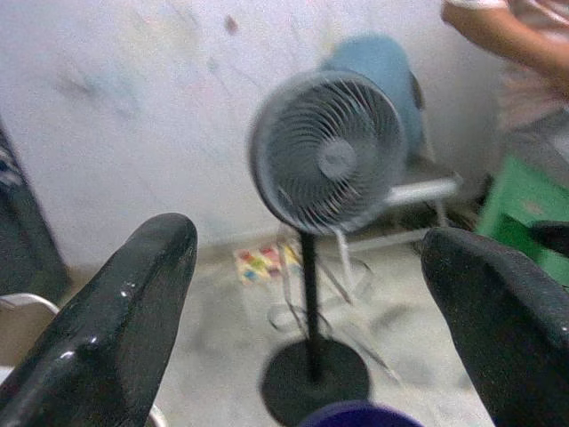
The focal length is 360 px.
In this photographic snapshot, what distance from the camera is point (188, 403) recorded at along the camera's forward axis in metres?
0.907

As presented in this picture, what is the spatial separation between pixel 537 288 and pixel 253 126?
0.517m

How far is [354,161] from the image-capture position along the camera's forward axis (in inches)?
23.00

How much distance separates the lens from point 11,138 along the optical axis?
3.510ft

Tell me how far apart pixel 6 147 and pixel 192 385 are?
2.775 feet

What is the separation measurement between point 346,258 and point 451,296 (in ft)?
3.670

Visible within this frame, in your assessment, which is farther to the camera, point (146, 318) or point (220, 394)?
point (220, 394)

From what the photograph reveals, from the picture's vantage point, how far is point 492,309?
0.072 metres

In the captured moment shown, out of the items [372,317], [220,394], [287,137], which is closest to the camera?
[287,137]

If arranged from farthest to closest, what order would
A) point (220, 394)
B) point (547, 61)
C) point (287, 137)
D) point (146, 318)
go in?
point (220, 394) > point (547, 61) > point (287, 137) > point (146, 318)

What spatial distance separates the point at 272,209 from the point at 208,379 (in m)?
0.629

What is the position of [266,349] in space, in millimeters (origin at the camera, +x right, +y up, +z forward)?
(-64, -394, 1043)

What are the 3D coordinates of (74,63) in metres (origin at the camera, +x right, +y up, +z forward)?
(-0.618, 0.431, 1.035)

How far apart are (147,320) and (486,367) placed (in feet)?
0.226

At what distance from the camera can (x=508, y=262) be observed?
0.239ft

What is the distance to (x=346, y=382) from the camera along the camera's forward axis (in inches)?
36.03

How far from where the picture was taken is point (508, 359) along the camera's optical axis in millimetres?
68

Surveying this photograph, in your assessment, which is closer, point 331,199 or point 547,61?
point 331,199

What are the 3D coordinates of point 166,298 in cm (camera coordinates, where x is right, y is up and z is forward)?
(-2.6, -1.8, 7.8)

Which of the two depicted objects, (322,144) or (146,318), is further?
(322,144)

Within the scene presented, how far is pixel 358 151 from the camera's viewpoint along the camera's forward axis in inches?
23.11

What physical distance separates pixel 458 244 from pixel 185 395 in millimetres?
1005

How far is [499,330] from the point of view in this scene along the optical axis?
0.070 meters
